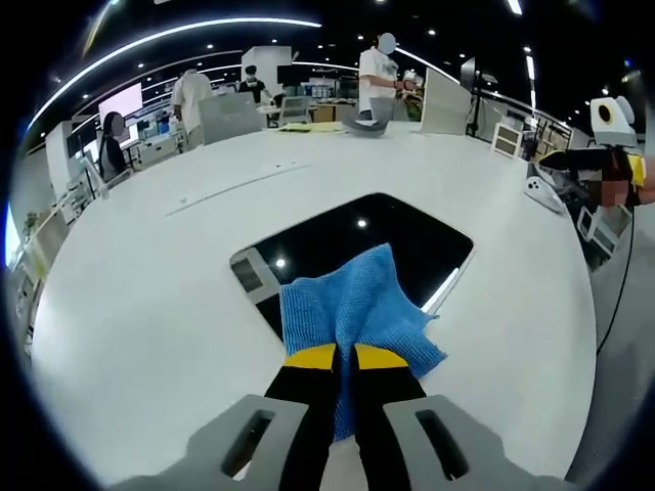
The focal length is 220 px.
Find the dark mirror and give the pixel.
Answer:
[337,246]

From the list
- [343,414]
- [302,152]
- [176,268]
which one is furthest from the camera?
[302,152]

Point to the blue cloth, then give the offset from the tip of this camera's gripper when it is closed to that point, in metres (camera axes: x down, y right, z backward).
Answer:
[353,307], offset (-0.016, 0.011, -0.004)

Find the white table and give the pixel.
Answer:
[133,307]

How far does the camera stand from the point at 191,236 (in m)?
0.226

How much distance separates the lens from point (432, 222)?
0.250 metres

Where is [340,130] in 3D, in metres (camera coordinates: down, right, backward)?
(-0.476, 0.004, -0.767)

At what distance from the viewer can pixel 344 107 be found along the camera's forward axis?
397.8 cm

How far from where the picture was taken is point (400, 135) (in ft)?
2.512

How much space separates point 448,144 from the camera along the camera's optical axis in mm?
755

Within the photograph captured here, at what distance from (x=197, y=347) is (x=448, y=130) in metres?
1.480

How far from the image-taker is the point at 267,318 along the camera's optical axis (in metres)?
0.147

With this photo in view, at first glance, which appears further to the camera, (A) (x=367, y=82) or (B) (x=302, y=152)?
(A) (x=367, y=82)

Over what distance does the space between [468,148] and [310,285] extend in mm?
996

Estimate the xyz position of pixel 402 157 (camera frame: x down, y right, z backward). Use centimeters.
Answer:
(-23.5, 16.0, -49.3)

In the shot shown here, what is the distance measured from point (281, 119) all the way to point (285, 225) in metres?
2.981

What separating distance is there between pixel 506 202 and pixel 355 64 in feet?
22.960

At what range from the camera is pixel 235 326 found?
14.3cm

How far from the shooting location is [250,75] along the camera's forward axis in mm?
2804

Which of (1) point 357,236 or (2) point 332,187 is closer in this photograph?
(1) point 357,236
